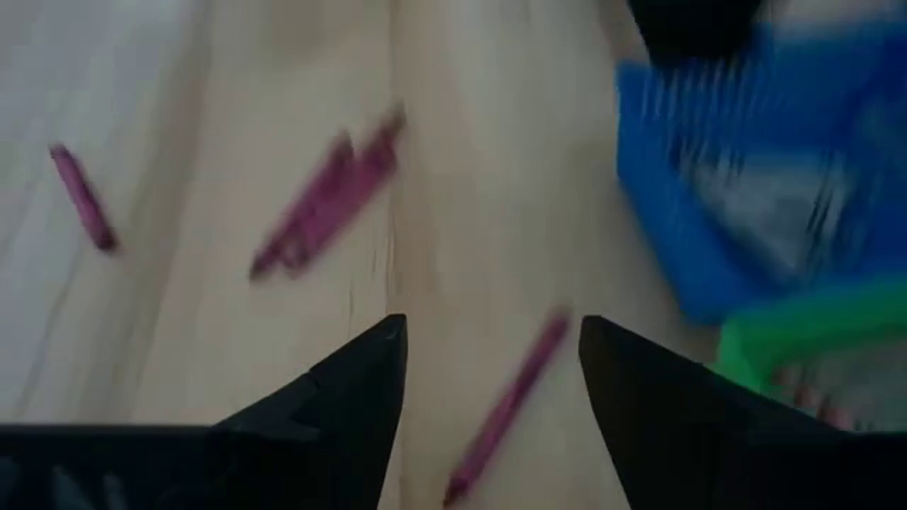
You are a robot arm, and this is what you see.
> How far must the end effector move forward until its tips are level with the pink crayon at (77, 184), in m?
0.148 meters.
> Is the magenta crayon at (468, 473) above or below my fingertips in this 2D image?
Below.
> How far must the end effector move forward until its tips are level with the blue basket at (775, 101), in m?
0.140 meters.
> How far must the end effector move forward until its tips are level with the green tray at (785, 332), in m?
0.031 meters.
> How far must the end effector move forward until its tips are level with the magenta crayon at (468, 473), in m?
0.042 meters.
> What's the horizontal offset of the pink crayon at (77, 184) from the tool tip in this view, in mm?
216 millimeters to the left.
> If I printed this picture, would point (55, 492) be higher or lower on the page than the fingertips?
Lower.
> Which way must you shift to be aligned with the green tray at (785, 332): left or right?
Right.
